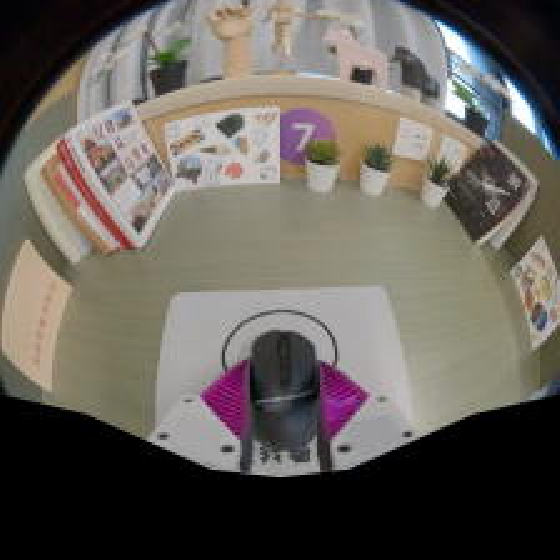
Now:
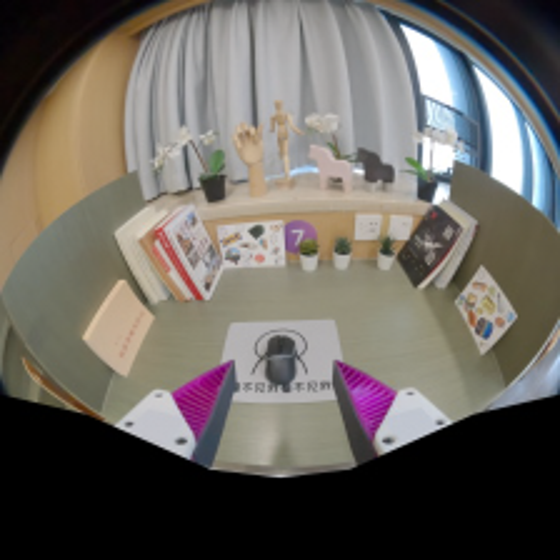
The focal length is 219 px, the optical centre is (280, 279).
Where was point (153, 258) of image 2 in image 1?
[57, 191]
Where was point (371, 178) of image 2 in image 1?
[412, 84]
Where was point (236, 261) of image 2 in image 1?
[195, 177]
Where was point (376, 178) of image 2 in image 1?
[418, 86]
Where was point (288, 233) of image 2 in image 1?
[287, 129]
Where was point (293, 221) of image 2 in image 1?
[297, 109]
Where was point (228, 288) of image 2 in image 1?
[177, 224]
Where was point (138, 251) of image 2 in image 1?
[44, 187]
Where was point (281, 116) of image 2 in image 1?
[283, 5]
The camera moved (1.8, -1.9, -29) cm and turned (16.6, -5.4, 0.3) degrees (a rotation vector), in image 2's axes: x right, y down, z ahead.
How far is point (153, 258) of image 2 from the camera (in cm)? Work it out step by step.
In image 1: (57, 191)
Lens distortion: too large to triangulate
Depth ~ 51.3 cm
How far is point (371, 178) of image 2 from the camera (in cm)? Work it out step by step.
In image 1: (412, 84)
Lens distortion: too large to triangulate
Depth ~ 60.8 cm
